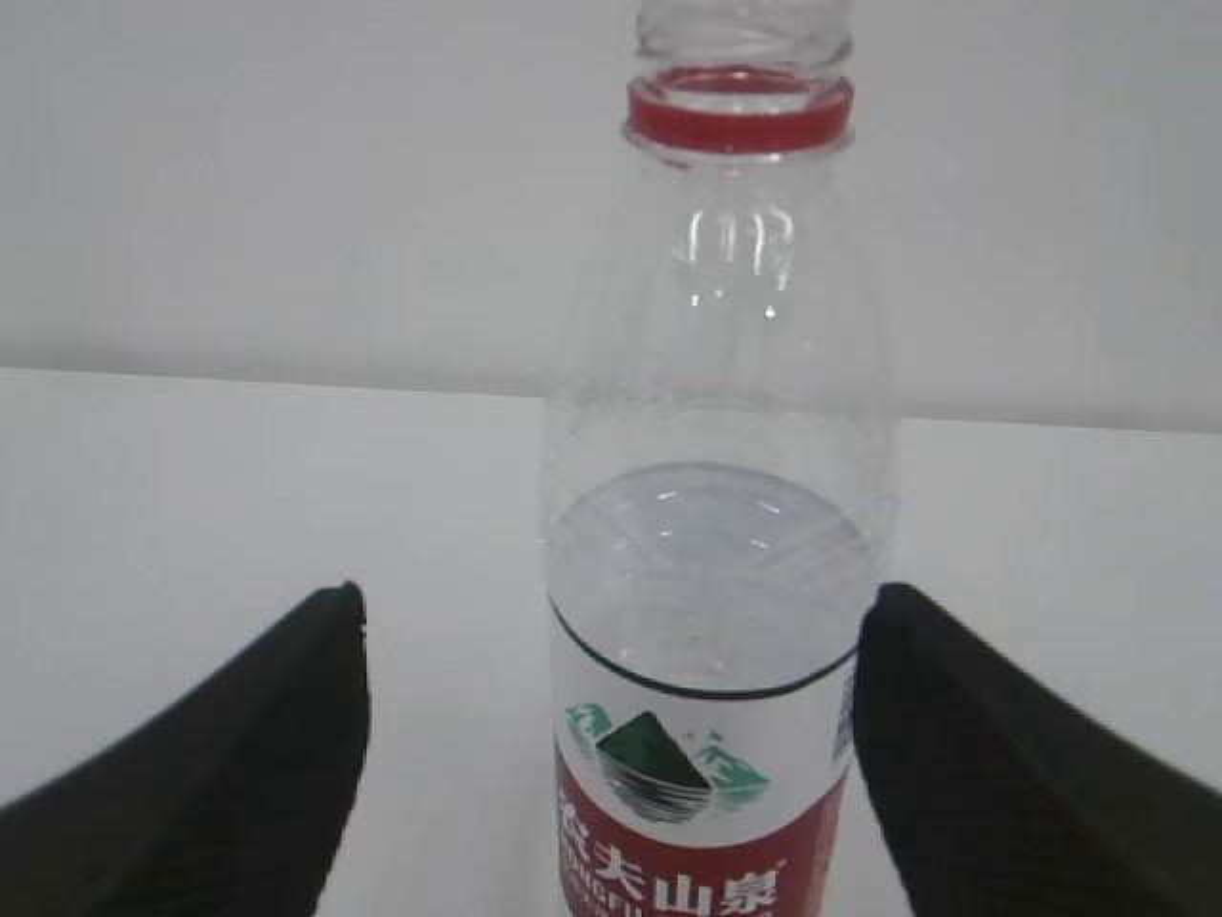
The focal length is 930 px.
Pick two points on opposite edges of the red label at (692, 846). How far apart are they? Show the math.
Real span ≈ 5.6 cm
Endpoints: (560, 833), (830, 860)
Span in pixels = √((830 − 560)² + (860 − 833)²) = 271 px
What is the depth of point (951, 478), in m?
0.401
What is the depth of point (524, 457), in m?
0.415
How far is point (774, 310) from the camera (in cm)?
43.0
